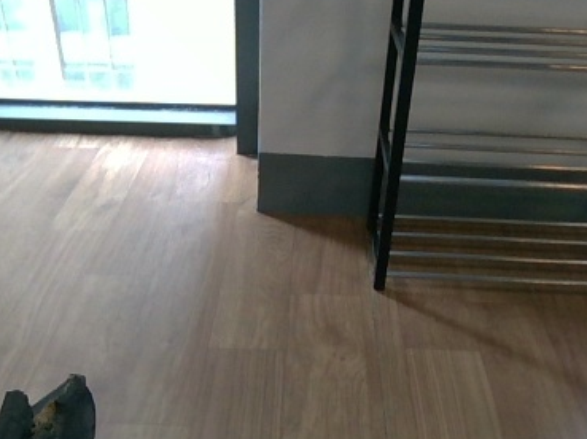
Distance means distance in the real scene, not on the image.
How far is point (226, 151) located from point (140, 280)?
520 millimetres

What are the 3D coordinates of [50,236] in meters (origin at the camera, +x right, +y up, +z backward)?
(-0.410, -0.029, -1.065)

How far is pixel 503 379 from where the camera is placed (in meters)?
0.779

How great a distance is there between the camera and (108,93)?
5.364 ft

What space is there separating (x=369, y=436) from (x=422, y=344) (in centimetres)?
17.7

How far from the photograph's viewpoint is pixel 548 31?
92.1 cm

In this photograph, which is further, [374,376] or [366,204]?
[366,204]

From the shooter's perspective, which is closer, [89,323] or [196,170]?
[89,323]

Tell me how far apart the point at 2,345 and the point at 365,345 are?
1.558ft

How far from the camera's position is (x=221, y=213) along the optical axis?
1148 millimetres

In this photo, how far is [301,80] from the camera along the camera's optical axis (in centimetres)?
101.2

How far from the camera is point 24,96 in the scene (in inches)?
64.81

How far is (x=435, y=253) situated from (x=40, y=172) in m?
0.801

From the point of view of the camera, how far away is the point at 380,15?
3.102ft

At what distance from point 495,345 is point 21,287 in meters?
0.681

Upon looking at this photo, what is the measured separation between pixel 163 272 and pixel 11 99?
35.32 inches

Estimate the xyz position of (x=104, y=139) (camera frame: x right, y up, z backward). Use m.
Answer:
(-0.430, 0.181, -1.453)

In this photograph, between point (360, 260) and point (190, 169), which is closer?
point (360, 260)

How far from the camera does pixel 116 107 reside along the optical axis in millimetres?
1575

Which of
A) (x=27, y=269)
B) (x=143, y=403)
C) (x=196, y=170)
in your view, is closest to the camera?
(x=143, y=403)

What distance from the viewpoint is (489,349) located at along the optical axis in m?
0.826

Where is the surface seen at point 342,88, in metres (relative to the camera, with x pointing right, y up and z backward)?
(0.077, 0.204, -1.014)

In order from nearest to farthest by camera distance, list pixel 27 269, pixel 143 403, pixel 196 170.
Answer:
pixel 143 403
pixel 27 269
pixel 196 170
